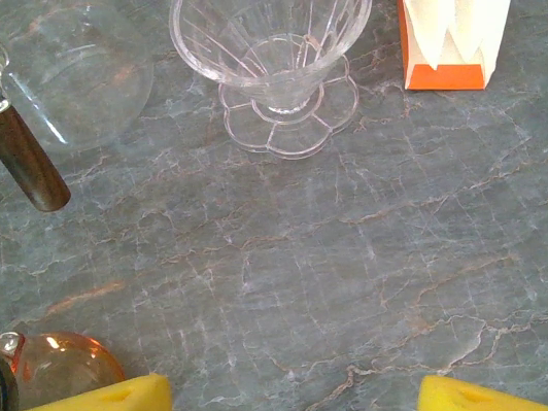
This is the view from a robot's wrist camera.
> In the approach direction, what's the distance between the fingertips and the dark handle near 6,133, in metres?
0.144 metres.
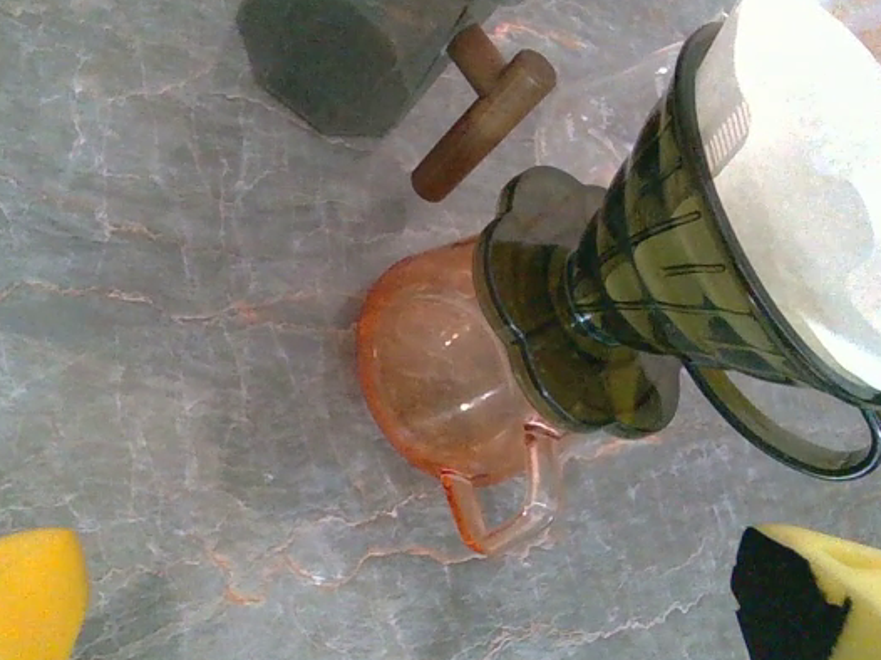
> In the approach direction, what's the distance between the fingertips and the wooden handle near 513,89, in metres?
0.196 metres.
